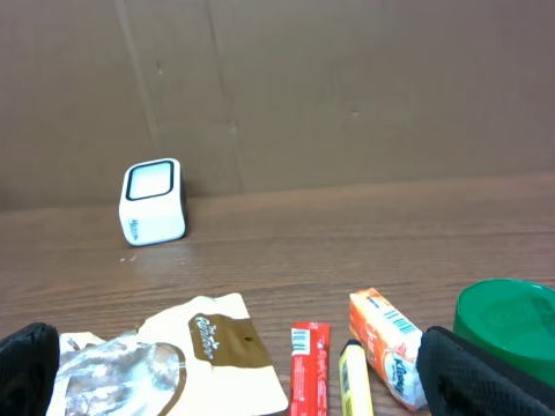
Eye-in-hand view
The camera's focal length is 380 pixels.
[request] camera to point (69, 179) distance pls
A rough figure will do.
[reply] 697mm
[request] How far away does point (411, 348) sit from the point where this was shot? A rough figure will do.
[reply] 256mm
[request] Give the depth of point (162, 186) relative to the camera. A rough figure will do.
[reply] 535mm
